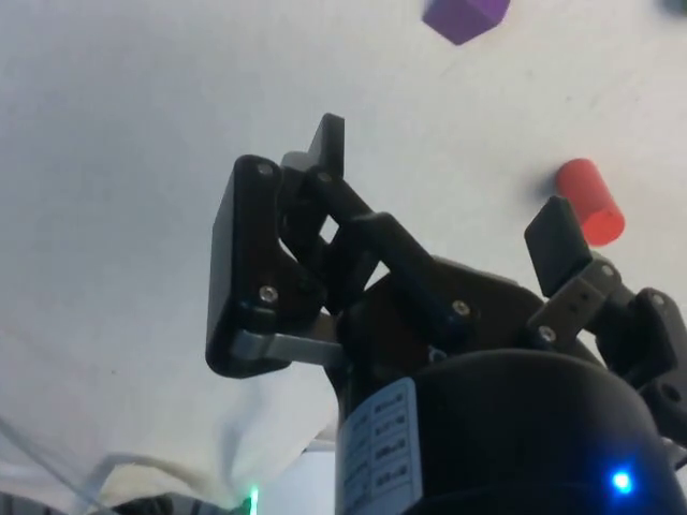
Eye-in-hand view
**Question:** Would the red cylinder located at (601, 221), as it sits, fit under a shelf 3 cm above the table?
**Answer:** No

